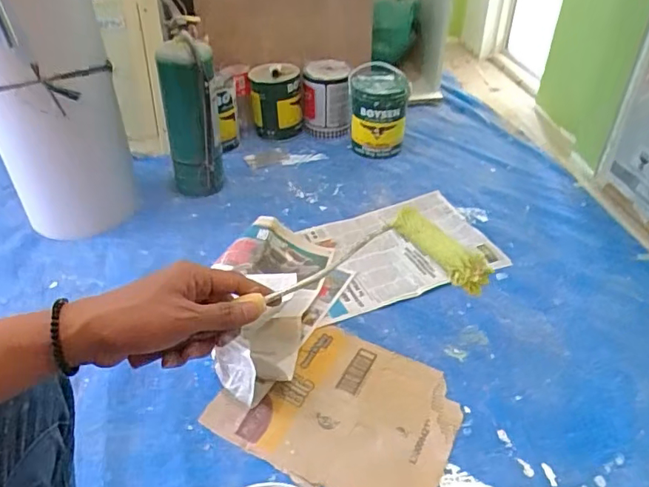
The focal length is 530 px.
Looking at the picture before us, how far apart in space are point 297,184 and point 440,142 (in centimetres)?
54.0

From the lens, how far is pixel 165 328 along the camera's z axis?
15.64 inches

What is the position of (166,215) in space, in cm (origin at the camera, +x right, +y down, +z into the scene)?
(-42.3, -7.4, 139.9)

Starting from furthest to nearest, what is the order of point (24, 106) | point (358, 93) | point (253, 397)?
point (358, 93)
point (24, 106)
point (253, 397)

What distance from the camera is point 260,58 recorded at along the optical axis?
174.1cm

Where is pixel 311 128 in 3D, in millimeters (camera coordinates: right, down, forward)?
(-45, -380, 1739)

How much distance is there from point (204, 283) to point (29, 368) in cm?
14.1

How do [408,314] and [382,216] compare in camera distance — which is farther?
[382,216]

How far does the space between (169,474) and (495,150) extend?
1.279m

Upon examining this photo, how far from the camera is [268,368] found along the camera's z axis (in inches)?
37.74

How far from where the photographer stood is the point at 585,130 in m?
1.593

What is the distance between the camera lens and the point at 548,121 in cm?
171.1

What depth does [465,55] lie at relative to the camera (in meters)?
2.398

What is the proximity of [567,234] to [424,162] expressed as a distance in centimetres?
45.7

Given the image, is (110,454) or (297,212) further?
(297,212)

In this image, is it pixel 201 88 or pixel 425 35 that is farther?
pixel 425 35

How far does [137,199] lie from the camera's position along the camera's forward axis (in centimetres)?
142.3

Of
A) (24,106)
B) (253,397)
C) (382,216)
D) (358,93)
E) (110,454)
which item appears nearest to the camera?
(110,454)

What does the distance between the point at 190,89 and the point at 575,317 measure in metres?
0.978

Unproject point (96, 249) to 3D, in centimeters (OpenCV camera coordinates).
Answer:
(-57.5, 1.4, 131.0)

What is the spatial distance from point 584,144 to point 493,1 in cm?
83.2

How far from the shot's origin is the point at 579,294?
1174mm

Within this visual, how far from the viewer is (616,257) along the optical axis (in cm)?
127.6
